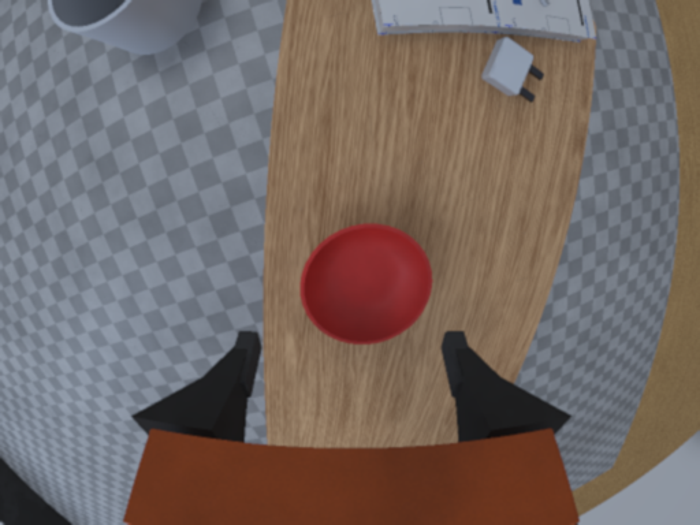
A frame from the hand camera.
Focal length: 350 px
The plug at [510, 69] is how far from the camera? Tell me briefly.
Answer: Looks like 212 mm.
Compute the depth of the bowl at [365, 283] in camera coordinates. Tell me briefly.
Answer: 277 mm from the camera.
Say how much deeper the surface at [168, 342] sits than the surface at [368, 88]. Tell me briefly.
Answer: Roughly 59 mm farther from the camera.
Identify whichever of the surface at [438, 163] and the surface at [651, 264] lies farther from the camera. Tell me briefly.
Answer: It would be the surface at [651, 264].
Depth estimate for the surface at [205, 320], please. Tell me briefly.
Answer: 280 mm from the camera.
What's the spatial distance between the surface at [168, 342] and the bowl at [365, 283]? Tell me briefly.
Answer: They're about 188 mm apart.
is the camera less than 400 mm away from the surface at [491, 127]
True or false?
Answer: true
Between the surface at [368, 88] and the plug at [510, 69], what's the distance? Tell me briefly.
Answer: 109 mm or so.
